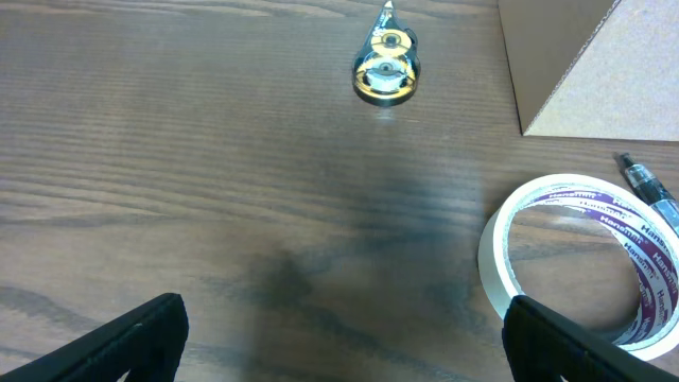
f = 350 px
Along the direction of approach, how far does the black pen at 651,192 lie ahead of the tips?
103 mm along the approach axis.
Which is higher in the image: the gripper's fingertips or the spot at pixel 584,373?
In the image, the gripper's fingertips appear higher than the spot at pixel 584,373.
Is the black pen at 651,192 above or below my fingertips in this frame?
The black pen at 651,192 appears above the fingertips in the frame.
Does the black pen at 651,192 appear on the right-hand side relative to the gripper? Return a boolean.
True
